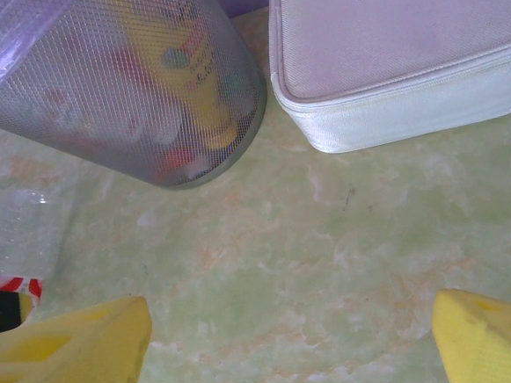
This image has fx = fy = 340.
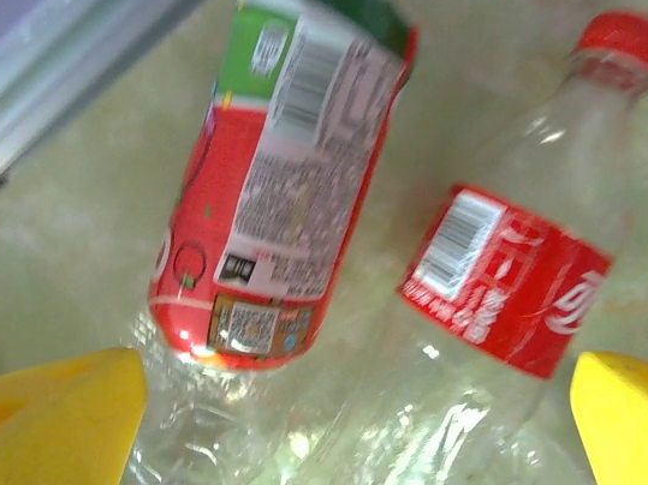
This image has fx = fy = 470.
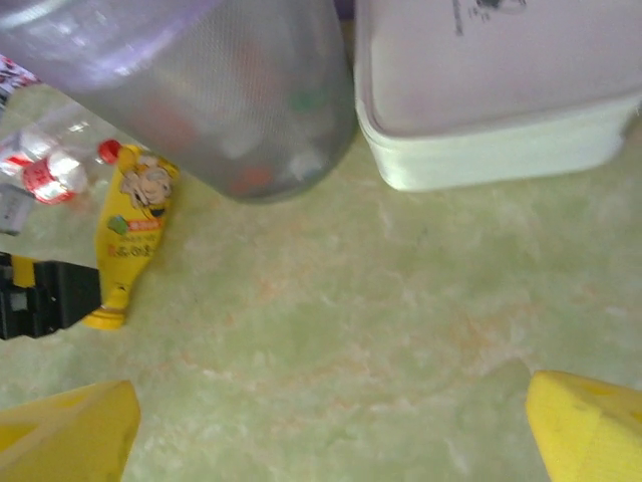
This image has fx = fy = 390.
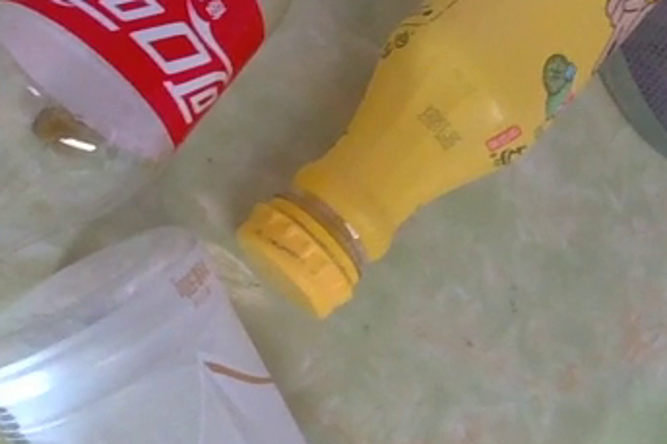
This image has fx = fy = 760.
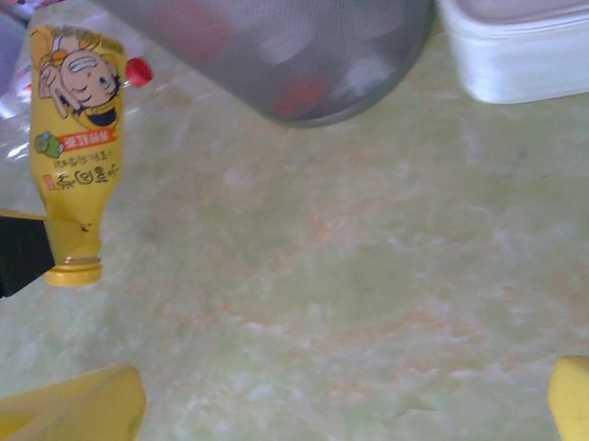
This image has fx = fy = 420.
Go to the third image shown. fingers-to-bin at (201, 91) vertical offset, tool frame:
up 5.4 cm
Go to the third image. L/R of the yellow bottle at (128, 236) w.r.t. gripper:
left
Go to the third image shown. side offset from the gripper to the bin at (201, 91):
left 8.6 cm
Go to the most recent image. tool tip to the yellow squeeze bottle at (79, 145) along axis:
24.0 cm
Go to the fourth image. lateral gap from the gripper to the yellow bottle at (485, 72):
right 3.8 cm
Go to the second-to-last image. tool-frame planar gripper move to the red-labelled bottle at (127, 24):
left 6.1 cm / up 0.9 cm
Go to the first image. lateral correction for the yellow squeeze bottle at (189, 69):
left
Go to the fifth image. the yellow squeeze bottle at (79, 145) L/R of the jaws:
left
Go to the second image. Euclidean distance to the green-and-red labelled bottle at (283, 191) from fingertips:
5.7 cm
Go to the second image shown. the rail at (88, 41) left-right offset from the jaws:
left 11.3 cm
